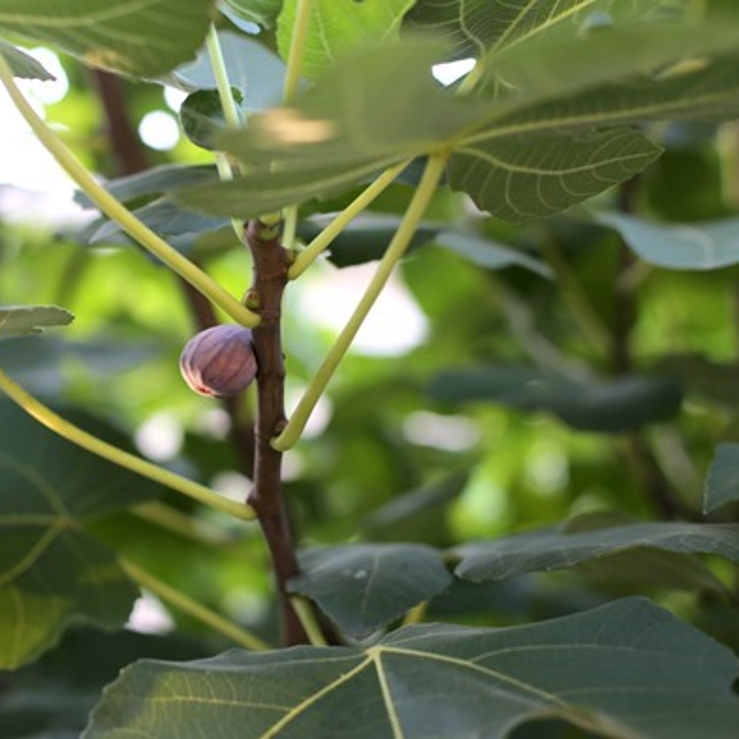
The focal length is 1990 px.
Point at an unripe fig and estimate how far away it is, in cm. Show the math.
Position in the image: (219, 361)
Edge pixels: (185, 378), (251, 345)
Span in the image = √((251 - 185)² + (378 - 345)²) = 74 px
Real span ≈ 2.8 cm
Depth = focal length × real span / span in the image = 1990 × 2.8 / 74 = 75.3 cm
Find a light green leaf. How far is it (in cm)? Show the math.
Position in the image: (450, 683)
Edge pixels: (94, 711), (738, 672)
Span in the image = √((738 - 94)² + (711 - 672)²) = 645 px
Real span ≈ 23.4 cm
Depth = focal length × real span / span in the image = 1990 × 23.4 / 645 = 72.2 cm
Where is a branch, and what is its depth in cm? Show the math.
Position in the image: (273, 420)
Edge pixels: (258, 220), (284, 642)
Span in the image = √((284 - 258)² + (642 - 220)²) = 423 px
Real span ≈ 16.3 cm
Depth = focal length × real span / span in the image = 1990 × 16.3 / 423 = 76.7 cm
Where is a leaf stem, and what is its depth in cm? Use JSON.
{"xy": [96, 187], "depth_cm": 73.0}
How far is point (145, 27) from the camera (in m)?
0.705
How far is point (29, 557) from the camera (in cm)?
95.9
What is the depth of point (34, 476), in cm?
97.3
